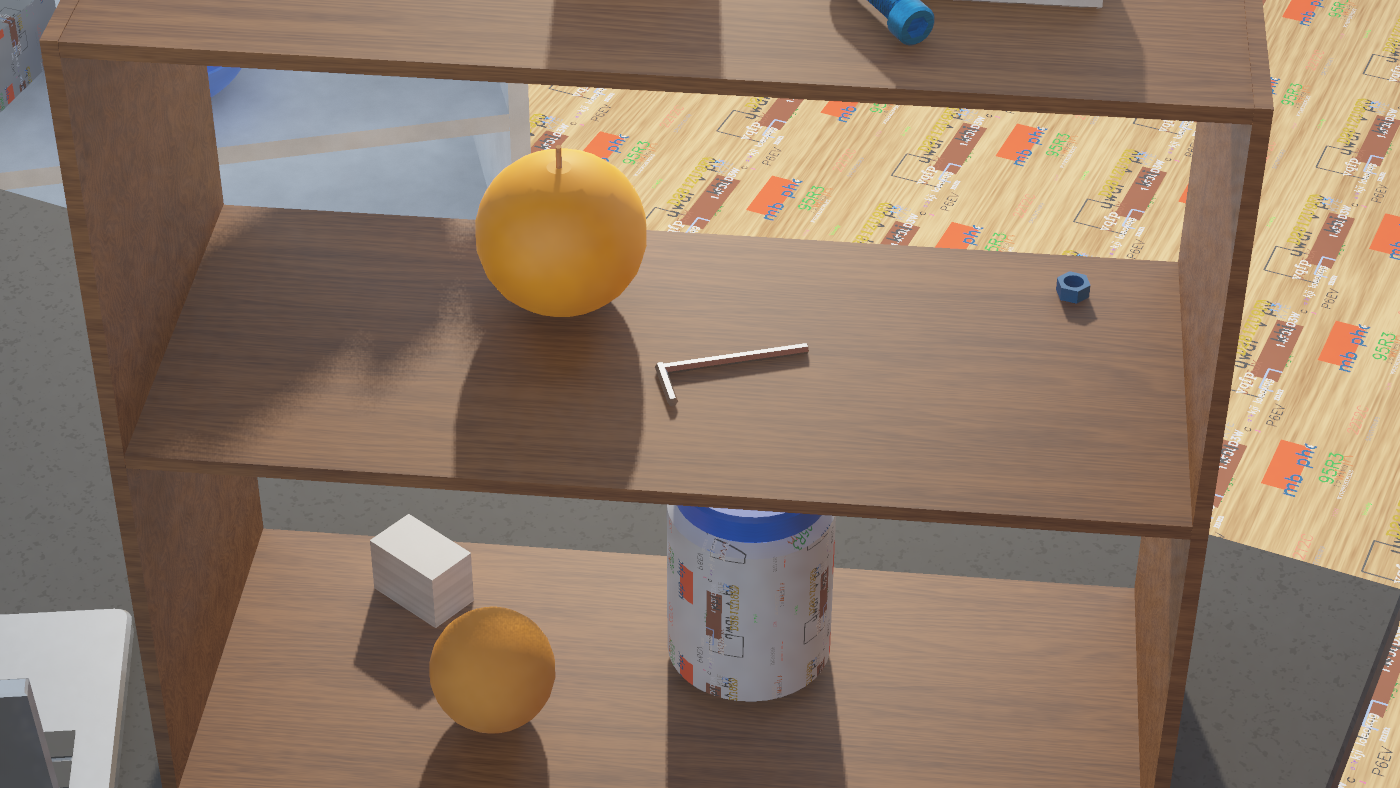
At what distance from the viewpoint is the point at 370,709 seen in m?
1.310

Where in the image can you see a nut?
[1073,287]

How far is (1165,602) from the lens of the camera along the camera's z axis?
1.210 meters

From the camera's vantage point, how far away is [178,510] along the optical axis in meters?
1.240

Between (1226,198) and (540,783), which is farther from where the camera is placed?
(540,783)

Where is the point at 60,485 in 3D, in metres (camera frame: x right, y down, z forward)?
(-0.322, 0.046, 1.441)

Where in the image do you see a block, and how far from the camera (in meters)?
[422,570], 1.338 meters

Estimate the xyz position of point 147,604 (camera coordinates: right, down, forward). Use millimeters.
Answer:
(-231, 88, 1199)

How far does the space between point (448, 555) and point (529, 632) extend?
3.42 inches

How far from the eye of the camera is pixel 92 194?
1.082 metres

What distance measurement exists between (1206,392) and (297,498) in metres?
0.523

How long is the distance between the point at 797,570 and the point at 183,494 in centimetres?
27.0

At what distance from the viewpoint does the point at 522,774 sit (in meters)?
1.278

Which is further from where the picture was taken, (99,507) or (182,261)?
(99,507)

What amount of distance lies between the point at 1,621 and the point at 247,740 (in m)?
0.143

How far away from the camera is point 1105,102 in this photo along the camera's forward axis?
1000 mm

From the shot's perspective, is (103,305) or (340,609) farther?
(340,609)

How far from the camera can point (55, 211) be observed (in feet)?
5.338

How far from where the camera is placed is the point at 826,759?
4.219 feet
